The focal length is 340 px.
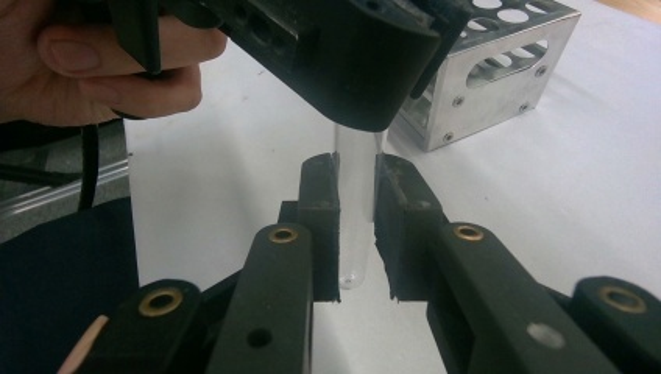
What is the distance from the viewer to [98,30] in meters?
0.115

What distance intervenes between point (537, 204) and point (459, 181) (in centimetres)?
4.8

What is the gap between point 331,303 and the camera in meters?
0.180

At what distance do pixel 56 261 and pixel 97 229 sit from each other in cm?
3.4

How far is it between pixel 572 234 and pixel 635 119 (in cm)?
12.7

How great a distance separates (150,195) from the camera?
0.786 ft

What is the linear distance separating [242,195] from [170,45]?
0.124 meters

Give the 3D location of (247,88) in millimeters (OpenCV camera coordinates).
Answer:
(-77, -92, 314)

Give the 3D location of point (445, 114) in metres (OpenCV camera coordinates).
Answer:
(0.076, -0.047, 0.222)

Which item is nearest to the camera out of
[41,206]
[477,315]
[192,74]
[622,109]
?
[477,315]

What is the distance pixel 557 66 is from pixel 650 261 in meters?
0.190

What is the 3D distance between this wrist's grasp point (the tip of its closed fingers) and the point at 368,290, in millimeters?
86

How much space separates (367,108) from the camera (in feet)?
0.235

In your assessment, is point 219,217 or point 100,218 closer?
point 219,217

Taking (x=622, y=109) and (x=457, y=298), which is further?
(x=622, y=109)

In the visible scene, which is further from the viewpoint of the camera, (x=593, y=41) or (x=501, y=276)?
(x=593, y=41)

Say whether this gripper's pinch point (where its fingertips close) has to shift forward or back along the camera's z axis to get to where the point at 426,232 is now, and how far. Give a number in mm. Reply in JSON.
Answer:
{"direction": "back", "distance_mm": 34}

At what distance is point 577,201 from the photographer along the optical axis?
0.207m

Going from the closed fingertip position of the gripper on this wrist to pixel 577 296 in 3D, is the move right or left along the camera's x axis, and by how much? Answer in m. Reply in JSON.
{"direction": "right", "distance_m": 0.035}

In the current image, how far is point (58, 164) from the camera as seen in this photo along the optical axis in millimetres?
1232

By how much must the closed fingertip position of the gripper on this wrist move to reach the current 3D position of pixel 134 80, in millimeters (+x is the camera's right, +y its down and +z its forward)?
(-85, -48, 19)

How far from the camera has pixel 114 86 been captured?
5.07 inches

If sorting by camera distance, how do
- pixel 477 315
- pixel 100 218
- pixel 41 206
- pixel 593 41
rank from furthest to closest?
pixel 41 206
pixel 593 41
pixel 100 218
pixel 477 315

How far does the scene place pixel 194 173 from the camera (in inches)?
9.82

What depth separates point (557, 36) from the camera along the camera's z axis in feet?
0.706

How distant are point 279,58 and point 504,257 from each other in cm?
6.1

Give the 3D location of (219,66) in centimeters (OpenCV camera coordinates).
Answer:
(-11.2, -12.2, 34.2)
